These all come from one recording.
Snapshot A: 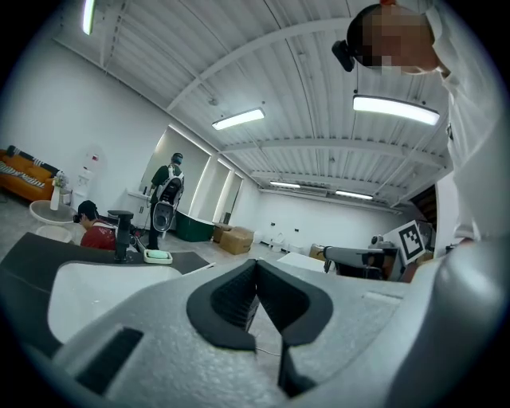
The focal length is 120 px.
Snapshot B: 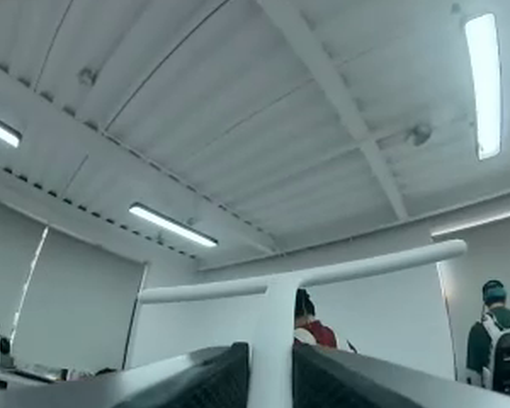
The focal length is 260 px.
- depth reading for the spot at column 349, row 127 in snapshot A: 5 ft
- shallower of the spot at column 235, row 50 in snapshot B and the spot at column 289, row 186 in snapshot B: the spot at column 235, row 50 in snapshot B
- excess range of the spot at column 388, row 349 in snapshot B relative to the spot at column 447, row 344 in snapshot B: 1 ft
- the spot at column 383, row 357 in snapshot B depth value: 8 ft
